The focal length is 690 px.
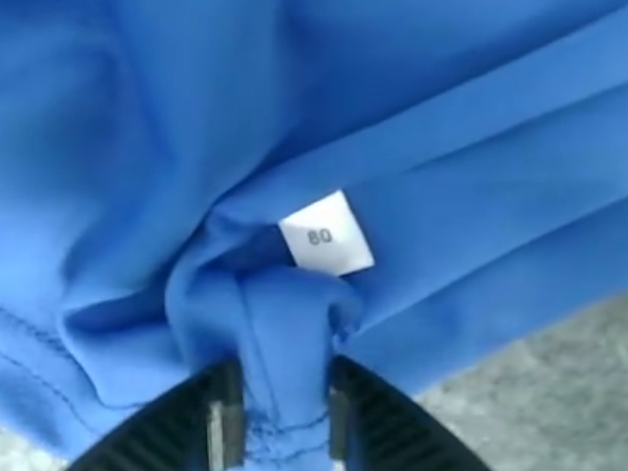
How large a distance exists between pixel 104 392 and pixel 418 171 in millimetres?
76

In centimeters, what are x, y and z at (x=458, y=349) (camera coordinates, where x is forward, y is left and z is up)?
(13.9, -2.9, -2.3)

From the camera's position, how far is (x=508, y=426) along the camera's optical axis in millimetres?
163

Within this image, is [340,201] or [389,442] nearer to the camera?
[389,442]

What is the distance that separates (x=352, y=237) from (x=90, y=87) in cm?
5.4

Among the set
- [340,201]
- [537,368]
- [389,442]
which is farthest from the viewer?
[537,368]

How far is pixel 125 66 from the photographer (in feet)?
0.39

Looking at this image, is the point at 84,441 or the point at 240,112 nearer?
the point at 240,112

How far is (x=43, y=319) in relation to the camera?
0.13m

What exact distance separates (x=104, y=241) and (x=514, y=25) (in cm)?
8.1

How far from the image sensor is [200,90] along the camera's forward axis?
4.62 inches

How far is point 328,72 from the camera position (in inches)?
4.81

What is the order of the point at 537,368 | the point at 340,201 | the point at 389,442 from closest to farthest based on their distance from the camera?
the point at 389,442
the point at 340,201
the point at 537,368

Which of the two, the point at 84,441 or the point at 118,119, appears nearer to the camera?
the point at 118,119

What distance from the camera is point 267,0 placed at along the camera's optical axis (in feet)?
0.37

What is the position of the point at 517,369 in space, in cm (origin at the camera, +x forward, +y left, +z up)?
(15.6, -4.6, -3.0)

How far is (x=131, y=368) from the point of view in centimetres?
13.4

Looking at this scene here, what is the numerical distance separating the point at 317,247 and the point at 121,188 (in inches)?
1.49

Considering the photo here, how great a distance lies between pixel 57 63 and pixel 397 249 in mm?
68

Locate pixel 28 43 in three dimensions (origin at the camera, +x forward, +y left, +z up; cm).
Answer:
(11.3, 4.7, 3.2)

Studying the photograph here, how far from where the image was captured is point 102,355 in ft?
0.44

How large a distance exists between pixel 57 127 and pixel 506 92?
0.254 feet

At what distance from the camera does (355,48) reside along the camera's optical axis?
0.12 m
